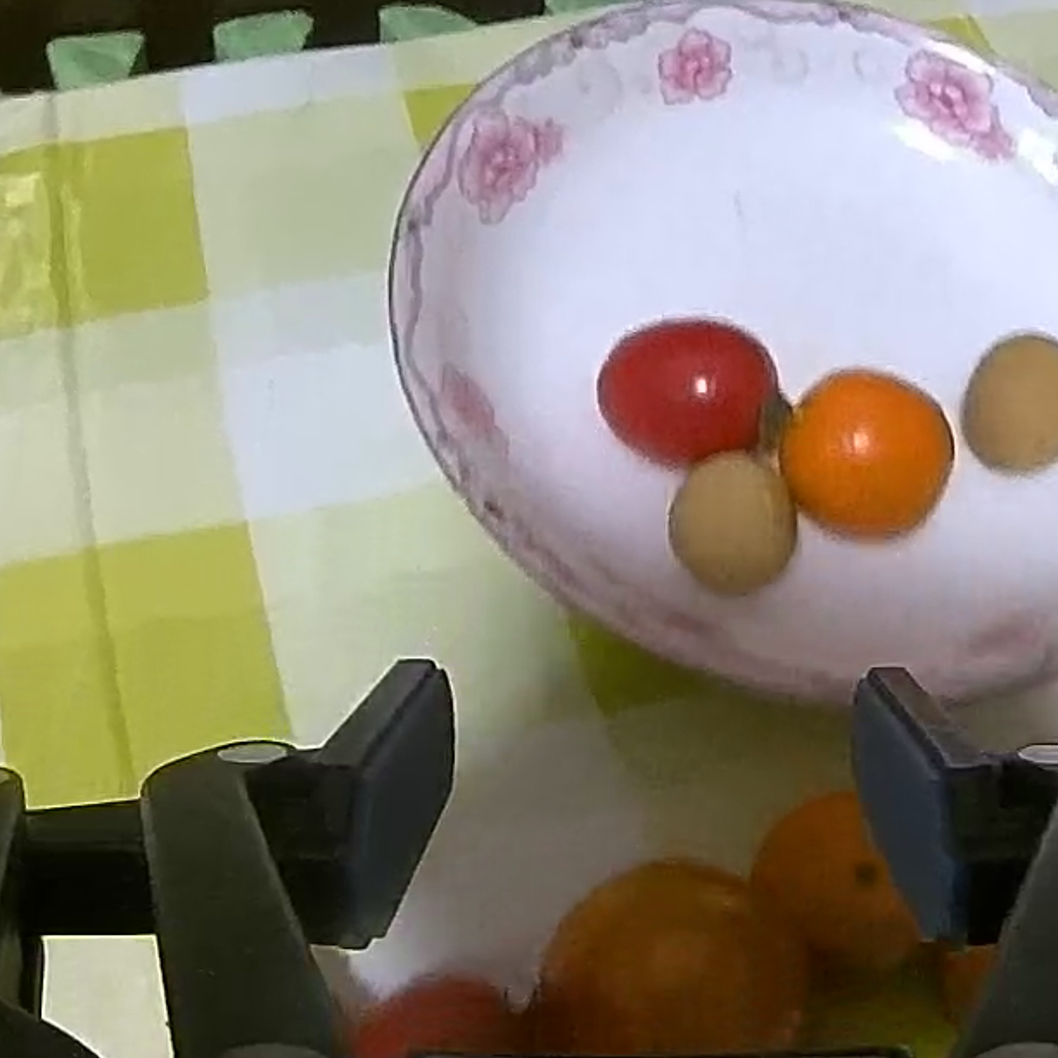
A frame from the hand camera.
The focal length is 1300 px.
The tomato at (687,395) width? I need it in centimetres. Digits only. 3.4
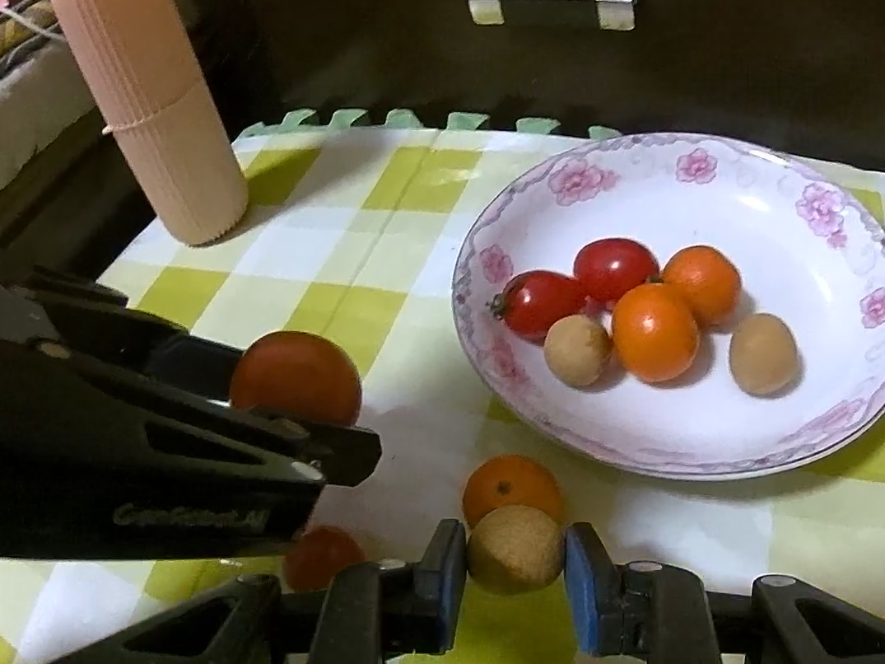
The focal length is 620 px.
The orange fruit at (654,329) width? I need it in centimetres. Digits only. 3.1
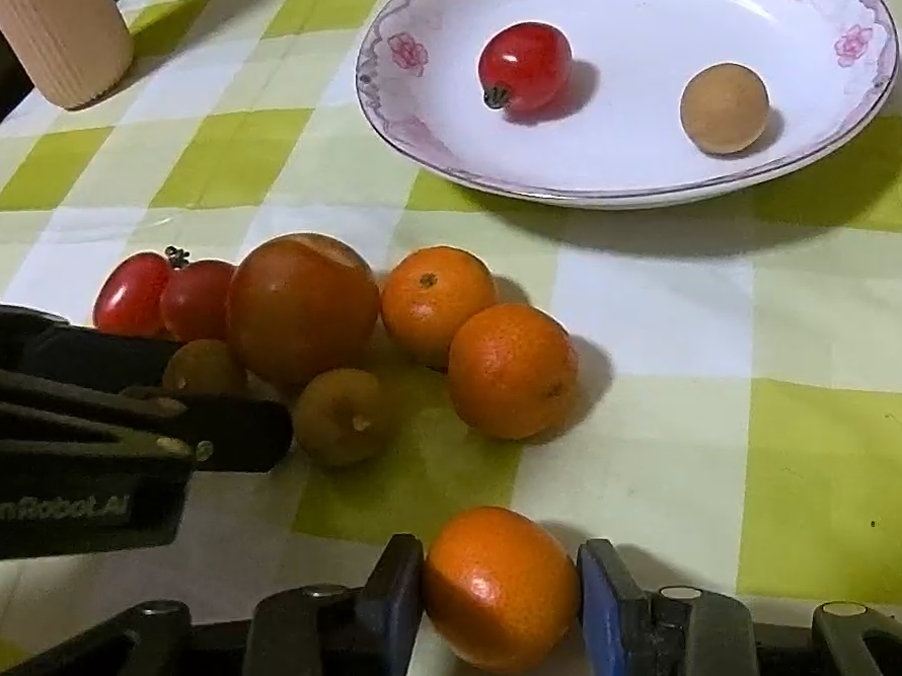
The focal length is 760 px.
The small orange at (498,580) width? I need it in centimetres. Digits only. 2.9
